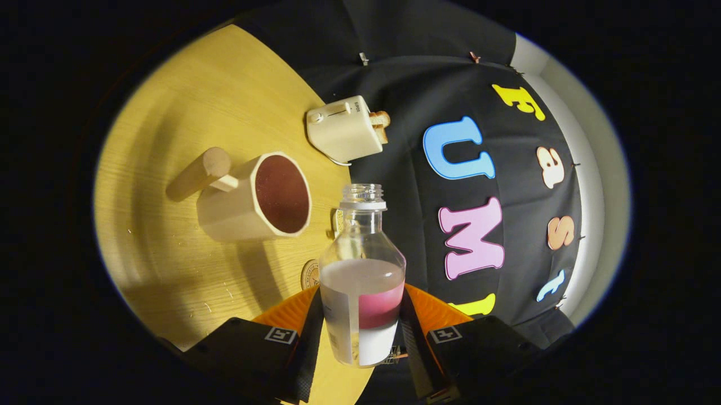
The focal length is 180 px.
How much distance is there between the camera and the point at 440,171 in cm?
70.6

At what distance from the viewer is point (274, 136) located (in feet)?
0.978

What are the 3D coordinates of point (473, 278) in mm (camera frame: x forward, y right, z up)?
(672, 486, -353)

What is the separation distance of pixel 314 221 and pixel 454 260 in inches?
24.51

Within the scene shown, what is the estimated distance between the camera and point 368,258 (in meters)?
0.103

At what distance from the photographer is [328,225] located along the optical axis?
41.5 centimetres

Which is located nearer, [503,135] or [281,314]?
[281,314]

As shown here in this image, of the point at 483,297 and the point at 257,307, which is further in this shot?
the point at 483,297

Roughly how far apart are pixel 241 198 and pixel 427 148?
76.5 cm

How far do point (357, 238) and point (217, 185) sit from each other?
0.099 metres

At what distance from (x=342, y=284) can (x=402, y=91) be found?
0.994 meters

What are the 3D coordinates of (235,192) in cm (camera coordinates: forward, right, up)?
(9.9, -8.5, 1.3)

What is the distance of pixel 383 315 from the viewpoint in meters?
0.099

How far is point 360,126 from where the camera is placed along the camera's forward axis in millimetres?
382

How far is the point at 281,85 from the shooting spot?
0.359 meters

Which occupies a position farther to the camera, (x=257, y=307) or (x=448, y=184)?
(x=448, y=184)

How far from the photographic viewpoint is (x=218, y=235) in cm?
12.7

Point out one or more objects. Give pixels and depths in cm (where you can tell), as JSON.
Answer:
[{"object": "wooden table", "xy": [186, 129]}, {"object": "cream toaster", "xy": [345, 129], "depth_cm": 38.8}, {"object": "cream cup", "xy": [256, 198]}, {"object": "small round coaster", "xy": [310, 274]}]
